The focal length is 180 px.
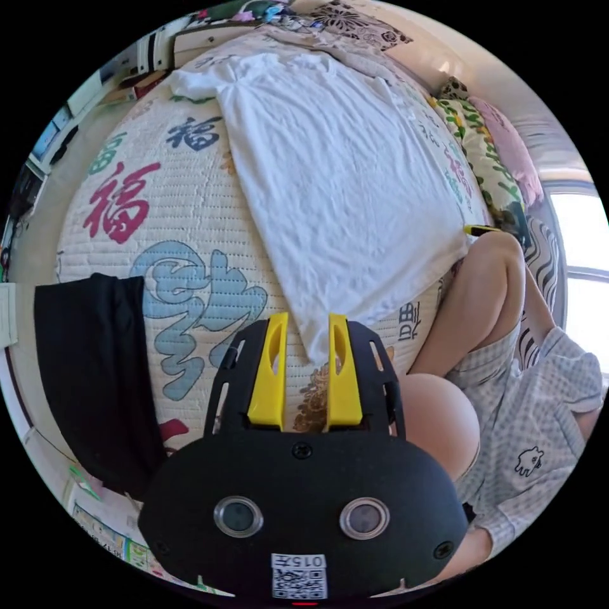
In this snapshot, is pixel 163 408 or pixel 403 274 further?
pixel 403 274

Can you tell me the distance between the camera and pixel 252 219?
0.194 metres

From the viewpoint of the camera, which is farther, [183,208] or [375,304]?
[375,304]

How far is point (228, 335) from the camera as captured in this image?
0.195m

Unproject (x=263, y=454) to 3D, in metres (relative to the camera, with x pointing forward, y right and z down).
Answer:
(0.043, -0.014, 0.045)

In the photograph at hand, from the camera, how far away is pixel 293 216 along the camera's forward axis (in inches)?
8.11

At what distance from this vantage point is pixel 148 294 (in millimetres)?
158

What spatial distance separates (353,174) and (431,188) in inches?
10.73

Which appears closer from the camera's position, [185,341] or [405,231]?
[185,341]

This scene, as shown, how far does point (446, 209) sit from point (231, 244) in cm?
53.5

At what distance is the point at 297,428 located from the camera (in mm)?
238

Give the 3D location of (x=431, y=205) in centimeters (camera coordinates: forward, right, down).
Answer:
(32.3, 30.0, -25.2)

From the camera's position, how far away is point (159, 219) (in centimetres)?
15.3

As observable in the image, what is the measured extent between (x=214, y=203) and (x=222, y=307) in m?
0.128

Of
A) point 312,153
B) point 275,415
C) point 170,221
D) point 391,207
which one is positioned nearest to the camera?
point 275,415

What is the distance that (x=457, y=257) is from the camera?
363mm

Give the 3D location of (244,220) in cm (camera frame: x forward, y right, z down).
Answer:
(19.1, -7.7, -10.8)

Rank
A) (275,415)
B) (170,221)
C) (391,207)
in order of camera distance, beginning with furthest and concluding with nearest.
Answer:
(391,207)
(170,221)
(275,415)

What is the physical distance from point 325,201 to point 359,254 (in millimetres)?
91

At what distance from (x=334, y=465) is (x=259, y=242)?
215mm

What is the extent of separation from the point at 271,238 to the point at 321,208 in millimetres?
85

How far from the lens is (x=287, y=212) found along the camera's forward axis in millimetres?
203

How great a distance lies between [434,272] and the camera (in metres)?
0.324
